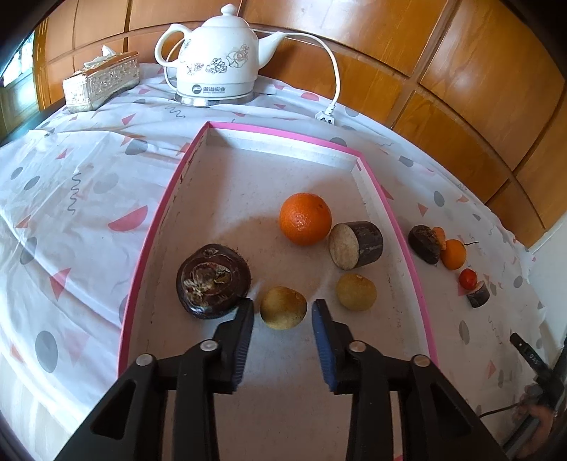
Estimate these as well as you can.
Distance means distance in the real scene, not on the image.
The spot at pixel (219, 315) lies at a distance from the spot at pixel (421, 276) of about 20.4 centimetres.
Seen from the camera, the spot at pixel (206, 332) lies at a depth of 11.6 centimetres.
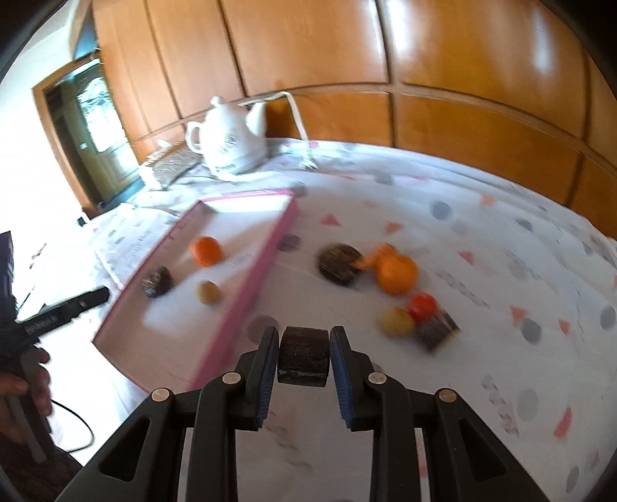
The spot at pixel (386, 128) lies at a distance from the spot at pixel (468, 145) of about 16.3 centimetres.
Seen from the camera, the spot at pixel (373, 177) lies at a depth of 32.9 centimetres.
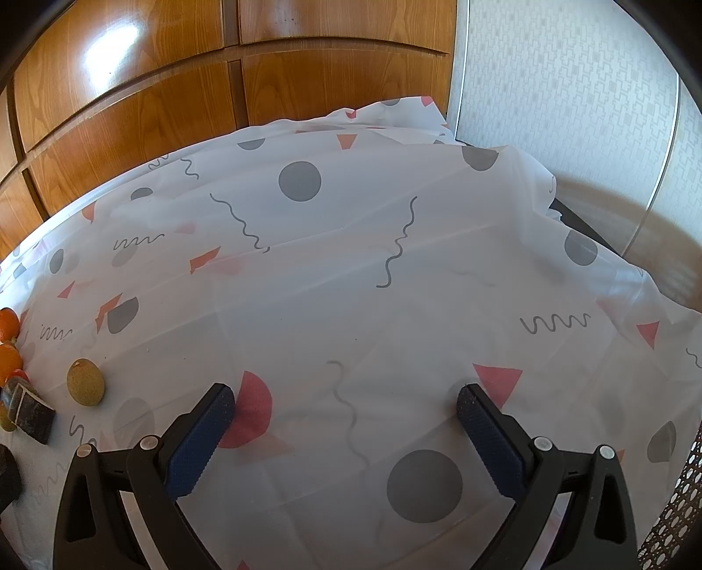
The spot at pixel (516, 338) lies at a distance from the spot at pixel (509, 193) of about 11.5 centimetres.
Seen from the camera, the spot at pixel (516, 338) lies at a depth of 12.8 centimetres.
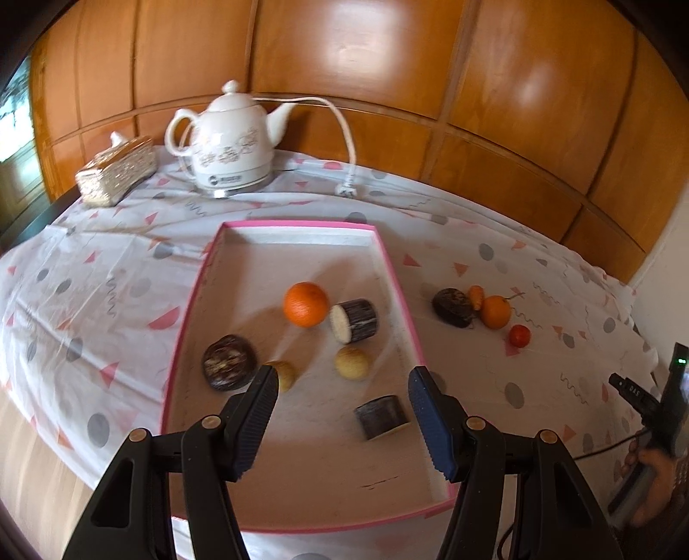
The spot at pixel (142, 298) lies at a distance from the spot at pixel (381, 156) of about 46.3 centimetres.
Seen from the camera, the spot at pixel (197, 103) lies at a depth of 41.0 centimetres.
